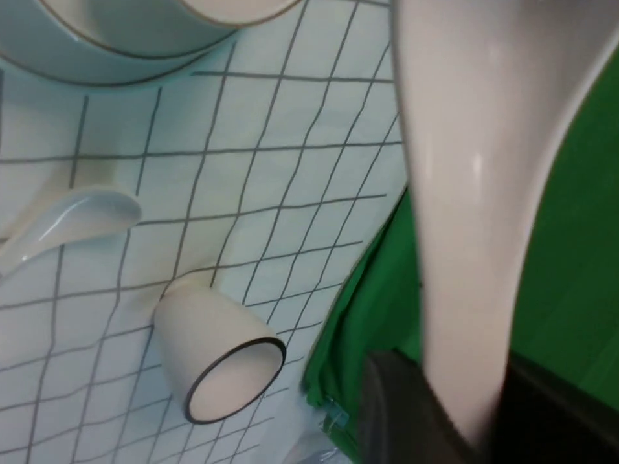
Input: Which side of the spoon located at <94, 212>, right or left from the camera's view, can a gripper come in from sideways with no risk of bumping the cup located at <221, 348>? Answer in JSON.
Output: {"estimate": "left"}
Input: Ranking the objects by how close they appear to the image's bottom edge, closest first, does the spoon located at <94, 212> rank above the cup located at <221, 348>? Answer in JSON.
Output: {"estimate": "no"}
Input: If I pad the canvas so the spoon located at <94, 212> ends up centred, which side needs the extra padding, right or left? Answer in JSON.
Output: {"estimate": "left"}
Input: With y pointing up, when moving the mouse from the cup located at <221, 348> to the spoon located at <94, 212>, is the vertical offset negative or positive? Answer in JSON.
Output: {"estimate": "positive"}
